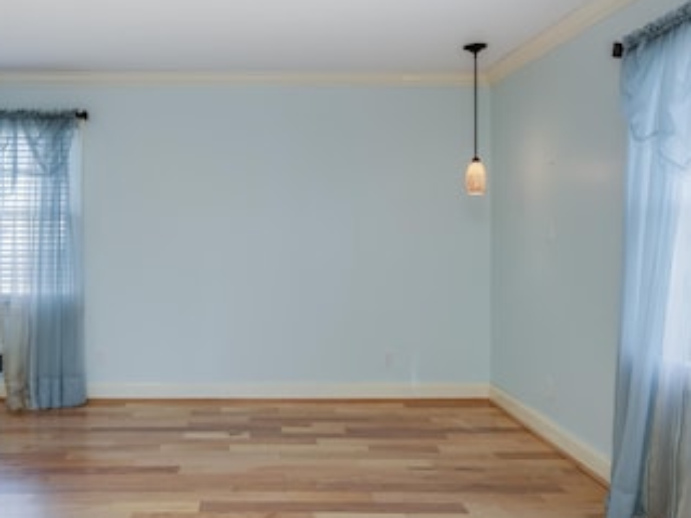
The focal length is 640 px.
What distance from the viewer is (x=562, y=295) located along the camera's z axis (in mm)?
4084

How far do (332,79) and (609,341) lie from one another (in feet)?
8.76

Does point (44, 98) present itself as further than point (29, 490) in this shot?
Yes

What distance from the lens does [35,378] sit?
453 centimetres

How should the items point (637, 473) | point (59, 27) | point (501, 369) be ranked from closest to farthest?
point (637, 473) → point (59, 27) → point (501, 369)

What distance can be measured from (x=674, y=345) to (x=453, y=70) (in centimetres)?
283

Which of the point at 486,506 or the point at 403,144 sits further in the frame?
the point at 403,144

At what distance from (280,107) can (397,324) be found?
1906 millimetres

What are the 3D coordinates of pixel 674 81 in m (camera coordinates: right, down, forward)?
(1.31, -0.73, 2.85)

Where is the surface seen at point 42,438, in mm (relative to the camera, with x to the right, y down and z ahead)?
(-1962, 1164, 3926)

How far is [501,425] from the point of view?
4612 millimetres

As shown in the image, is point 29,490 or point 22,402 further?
point 22,402

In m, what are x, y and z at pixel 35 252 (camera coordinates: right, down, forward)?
(-2.33, -0.05, 4.53)

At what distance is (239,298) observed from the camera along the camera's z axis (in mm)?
4921

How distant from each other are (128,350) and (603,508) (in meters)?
3.28

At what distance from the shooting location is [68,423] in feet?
13.9

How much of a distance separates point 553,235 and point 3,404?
162 inches

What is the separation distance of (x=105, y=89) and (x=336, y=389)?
293 centimetres

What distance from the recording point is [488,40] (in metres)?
4.23

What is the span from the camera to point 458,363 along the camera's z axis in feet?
17.1

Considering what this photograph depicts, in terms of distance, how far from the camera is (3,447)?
3732 millimetres

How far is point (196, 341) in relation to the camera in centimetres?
489

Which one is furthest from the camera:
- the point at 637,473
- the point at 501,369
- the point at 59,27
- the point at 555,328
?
the point at 501,369
